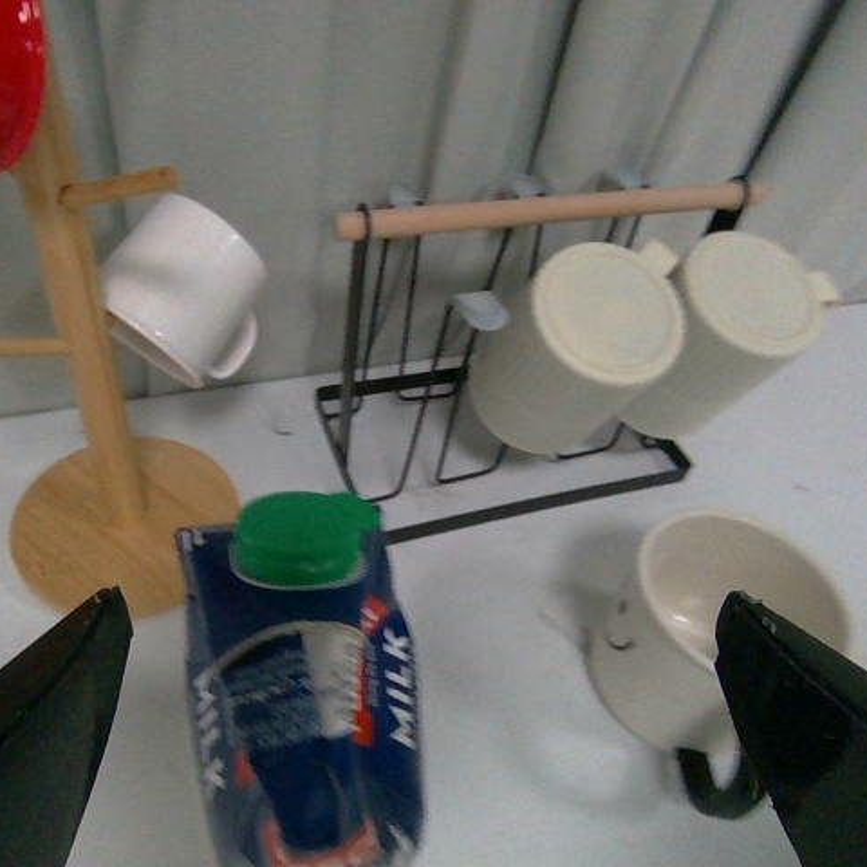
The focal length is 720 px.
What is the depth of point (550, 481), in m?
0.46
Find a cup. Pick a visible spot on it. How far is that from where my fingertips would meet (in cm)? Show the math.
Where the fingertips would meet: pixel (406, 597), depth ~ 10.2 cm
Cup: pixel (185, 279), depth ~ 32.2 cm
Ahead = object depth - fingertip depth = 32.2 - 10.2 = 22.0 cm
Right of the fingertips ~ -8.0 cm
Down from the fingertips ~ -9.6 cm
Distance = sqrt(ahead**2 + right**2 + down**2) = sqrt(22.0**2 + (-8.0)**2 + (-9.6)**2) = 25.3 cm
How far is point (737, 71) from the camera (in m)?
0.40
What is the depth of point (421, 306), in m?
0.46
